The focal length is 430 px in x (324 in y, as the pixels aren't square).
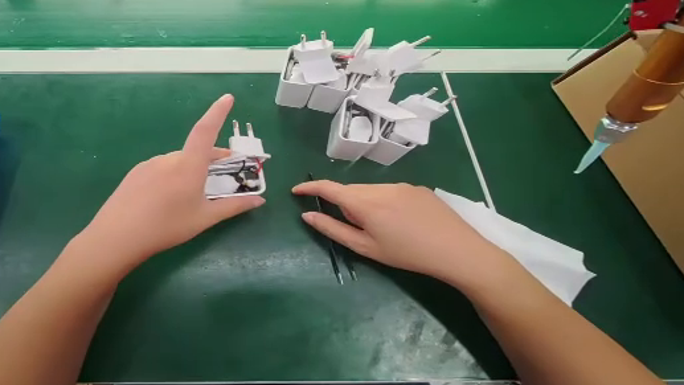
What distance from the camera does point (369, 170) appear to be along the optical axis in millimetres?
444

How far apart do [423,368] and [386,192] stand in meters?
0.173

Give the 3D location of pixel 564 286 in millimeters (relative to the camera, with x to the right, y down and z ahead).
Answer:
(162, 91, 410)

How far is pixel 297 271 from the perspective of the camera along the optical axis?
0.368 m

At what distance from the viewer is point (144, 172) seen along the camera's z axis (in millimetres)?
262

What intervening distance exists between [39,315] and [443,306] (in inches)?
11.32

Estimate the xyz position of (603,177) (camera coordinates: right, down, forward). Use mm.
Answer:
(230, -25, 470)

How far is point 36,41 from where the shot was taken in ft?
1.239

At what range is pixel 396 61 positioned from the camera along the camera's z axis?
371 mm

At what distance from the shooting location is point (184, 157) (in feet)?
0.862

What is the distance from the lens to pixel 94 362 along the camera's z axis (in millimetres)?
325

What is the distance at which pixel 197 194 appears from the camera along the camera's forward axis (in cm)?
26.6

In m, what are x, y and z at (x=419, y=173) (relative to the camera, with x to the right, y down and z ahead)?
(0.074, -0.027, 0.470)

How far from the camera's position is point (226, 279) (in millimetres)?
352
